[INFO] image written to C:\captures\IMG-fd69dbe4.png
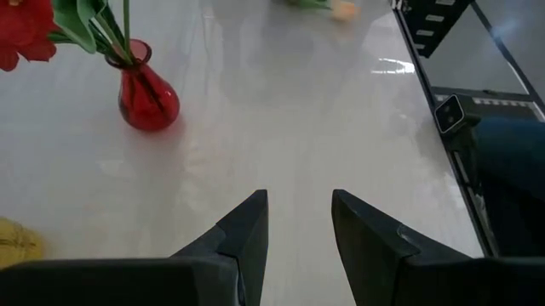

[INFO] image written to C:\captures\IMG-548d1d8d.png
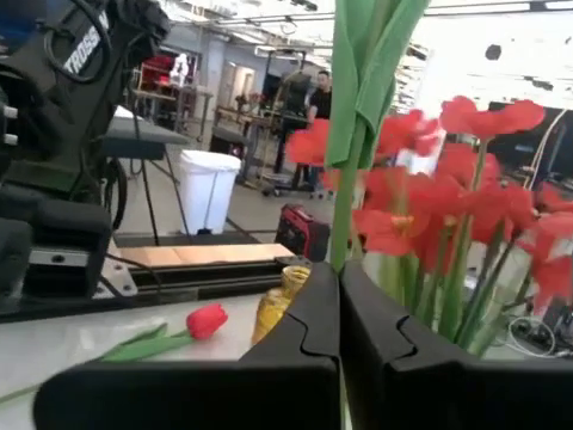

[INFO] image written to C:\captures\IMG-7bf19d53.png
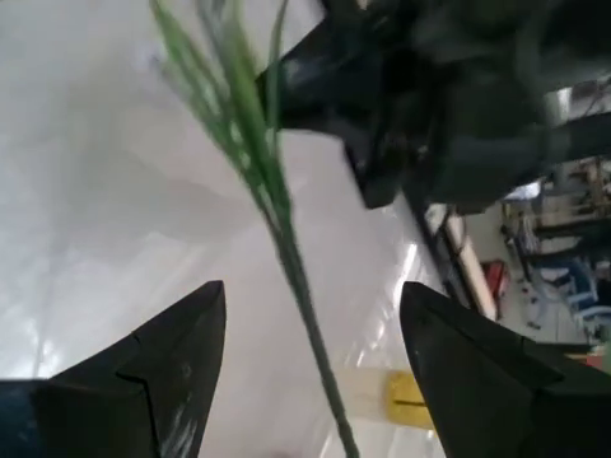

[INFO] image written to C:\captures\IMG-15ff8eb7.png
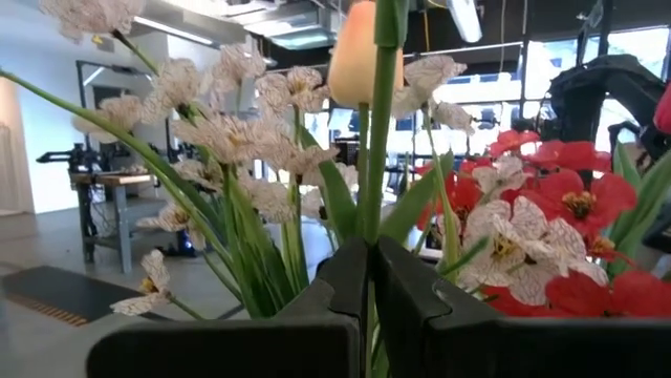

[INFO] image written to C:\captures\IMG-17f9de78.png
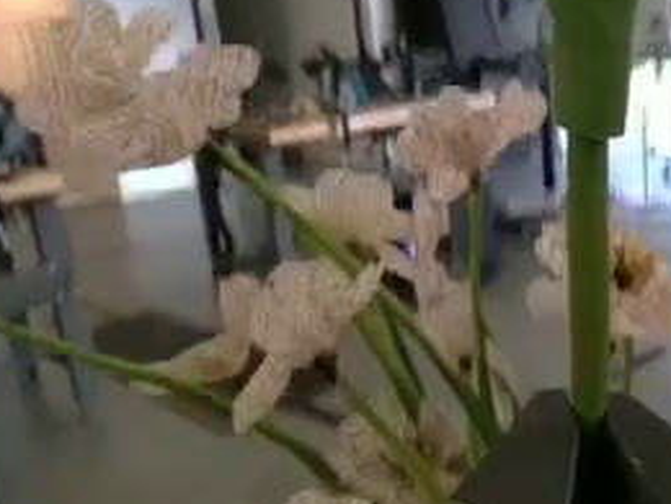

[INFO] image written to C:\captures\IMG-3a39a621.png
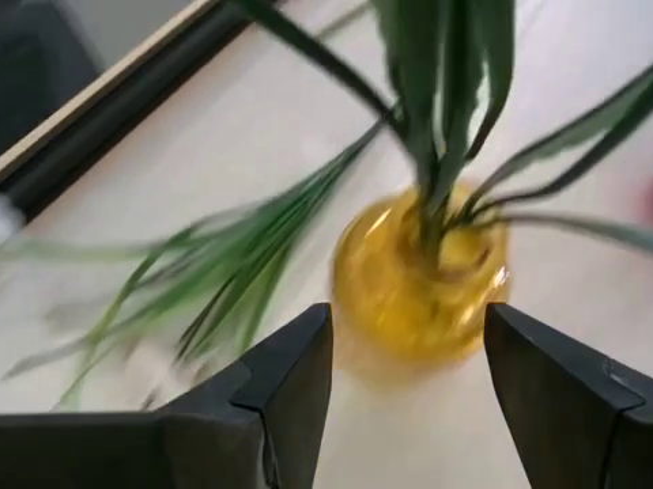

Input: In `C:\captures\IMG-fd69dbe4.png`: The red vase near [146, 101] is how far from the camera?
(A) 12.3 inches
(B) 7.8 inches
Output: A
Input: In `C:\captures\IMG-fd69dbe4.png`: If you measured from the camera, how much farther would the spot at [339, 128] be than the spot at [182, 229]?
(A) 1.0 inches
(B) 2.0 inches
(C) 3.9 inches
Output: C
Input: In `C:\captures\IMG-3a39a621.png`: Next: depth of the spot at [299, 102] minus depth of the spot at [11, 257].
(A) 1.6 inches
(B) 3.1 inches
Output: A
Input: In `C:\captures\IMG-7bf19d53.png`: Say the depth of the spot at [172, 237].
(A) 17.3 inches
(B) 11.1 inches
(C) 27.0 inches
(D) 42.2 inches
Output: B
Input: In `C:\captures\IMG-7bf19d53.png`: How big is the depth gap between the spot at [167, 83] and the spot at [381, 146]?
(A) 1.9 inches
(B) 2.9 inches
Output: B
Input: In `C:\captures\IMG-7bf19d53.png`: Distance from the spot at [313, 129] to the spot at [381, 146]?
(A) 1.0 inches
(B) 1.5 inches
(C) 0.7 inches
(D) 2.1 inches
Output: B
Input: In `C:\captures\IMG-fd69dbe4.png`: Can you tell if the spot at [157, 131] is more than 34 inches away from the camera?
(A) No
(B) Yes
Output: A
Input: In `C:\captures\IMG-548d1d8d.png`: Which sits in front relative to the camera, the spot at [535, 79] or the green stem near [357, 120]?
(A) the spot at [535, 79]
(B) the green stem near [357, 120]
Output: B
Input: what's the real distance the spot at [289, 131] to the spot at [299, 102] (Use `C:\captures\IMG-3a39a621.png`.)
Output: 0.9 inches.
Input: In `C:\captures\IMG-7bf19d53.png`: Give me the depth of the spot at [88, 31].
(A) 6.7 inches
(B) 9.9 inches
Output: B
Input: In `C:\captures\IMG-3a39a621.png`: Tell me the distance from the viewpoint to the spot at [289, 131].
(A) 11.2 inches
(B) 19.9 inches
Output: A
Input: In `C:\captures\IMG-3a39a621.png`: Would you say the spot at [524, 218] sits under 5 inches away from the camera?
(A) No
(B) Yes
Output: A
